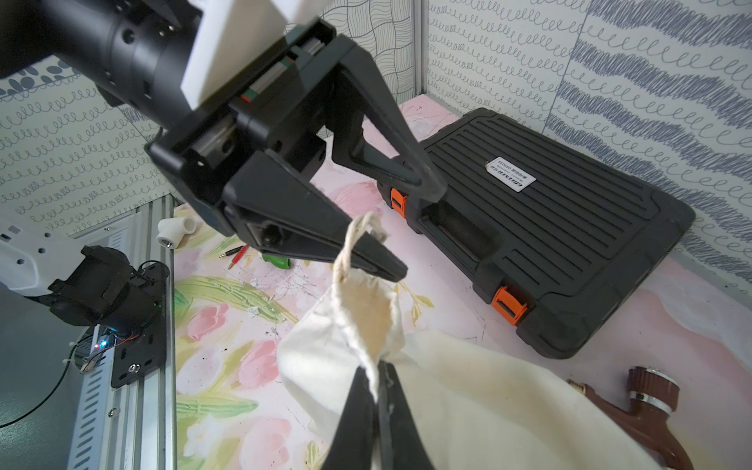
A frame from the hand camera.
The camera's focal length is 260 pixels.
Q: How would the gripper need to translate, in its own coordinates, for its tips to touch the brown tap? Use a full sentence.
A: The end effector reaches the brown tap with its fingertips after moving 29.2 centimeters to the right, 17.5 centimeters down and 11.8 centimeters forward.
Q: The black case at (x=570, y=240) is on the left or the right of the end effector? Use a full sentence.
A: With respect to the fingers, the black case is located on the right.
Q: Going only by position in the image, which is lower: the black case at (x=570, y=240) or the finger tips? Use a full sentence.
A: The finger tips are lower in the image.
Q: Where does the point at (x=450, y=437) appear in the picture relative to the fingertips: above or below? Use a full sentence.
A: In the picture, the point at (x=450, y=437) is below the fingertips.
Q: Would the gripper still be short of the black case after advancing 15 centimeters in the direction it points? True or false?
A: True
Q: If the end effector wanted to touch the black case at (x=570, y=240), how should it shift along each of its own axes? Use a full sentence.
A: The TCP reaches the black case at (x=570, y=240) after a tool-frame translation of 25.1 centimeters to the right, 7.4 centimeters down and 23.4 centimeters forward.
